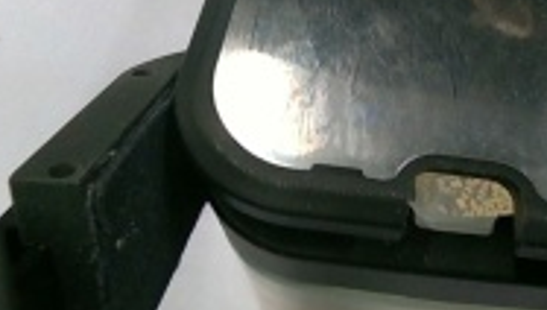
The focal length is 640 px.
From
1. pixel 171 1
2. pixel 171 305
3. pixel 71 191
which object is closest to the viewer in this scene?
pixel 71 191

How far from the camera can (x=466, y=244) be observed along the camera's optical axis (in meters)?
0.076

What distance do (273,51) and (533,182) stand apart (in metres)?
0.036

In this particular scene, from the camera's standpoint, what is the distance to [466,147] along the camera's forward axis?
0.244 ft

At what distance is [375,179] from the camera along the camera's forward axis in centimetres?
7.4

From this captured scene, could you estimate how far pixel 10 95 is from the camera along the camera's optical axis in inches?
7.72

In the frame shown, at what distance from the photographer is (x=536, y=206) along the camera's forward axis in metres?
0.070

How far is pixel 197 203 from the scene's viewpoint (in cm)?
10.0

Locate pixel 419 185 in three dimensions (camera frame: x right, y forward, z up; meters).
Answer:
(0.017, 0.074, -0.004)

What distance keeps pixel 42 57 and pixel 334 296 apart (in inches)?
5.56

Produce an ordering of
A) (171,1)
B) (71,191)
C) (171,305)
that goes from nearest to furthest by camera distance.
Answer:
(71,191) → (171,305) → (171,1)

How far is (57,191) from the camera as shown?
7.2 cm

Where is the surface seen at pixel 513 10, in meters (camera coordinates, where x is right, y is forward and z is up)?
(0.033, 0.082, 0.020)

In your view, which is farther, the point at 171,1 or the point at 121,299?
the point at 171,1

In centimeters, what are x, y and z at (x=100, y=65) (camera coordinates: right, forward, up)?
(-5.0, 19.8, 2.7)

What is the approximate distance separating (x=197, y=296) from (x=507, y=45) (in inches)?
4.38

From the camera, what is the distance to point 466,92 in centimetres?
7.8

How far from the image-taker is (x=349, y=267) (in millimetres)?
79

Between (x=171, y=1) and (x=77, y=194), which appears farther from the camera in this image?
(x=171, y=1)

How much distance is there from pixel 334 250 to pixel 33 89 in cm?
14.3

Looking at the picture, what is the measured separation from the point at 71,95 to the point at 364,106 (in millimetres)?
135

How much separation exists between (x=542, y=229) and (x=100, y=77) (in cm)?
15.3

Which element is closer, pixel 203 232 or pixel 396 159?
pixel 396 159
